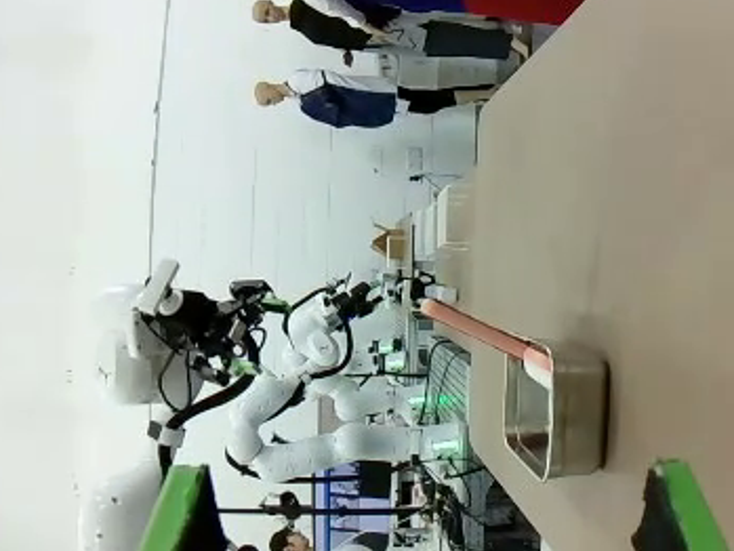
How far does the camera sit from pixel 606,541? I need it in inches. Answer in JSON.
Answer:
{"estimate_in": 24.7}
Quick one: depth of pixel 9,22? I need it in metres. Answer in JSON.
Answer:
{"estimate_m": 4.413}
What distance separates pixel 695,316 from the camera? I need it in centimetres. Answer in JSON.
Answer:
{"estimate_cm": 49.1}
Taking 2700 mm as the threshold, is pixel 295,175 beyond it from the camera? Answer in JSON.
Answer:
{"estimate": true}
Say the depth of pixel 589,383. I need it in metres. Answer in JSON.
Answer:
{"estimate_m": 0.635}
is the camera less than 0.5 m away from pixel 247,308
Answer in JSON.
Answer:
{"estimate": false}
